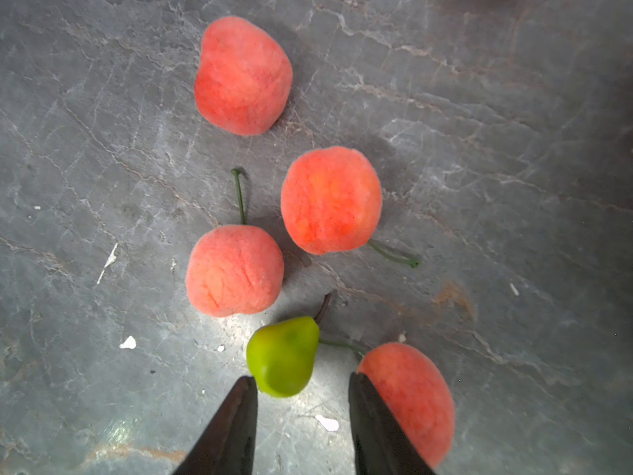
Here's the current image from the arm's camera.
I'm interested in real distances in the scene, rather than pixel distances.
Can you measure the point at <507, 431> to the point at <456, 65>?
Estimated: 15.7 centimeters.
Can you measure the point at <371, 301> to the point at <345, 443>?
Estimated: 6.7 centimeters.
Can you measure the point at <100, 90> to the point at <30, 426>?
Estimated: 19.6 centimeters.
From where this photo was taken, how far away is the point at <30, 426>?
I'd estimate 15.4 centimeters.
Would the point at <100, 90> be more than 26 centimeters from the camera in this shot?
No.
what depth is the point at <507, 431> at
It's about 12.4 centimeters away.
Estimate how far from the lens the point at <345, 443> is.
About 13.2 centimeters.
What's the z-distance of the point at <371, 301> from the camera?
I'd estimate 13.1 centimeters.
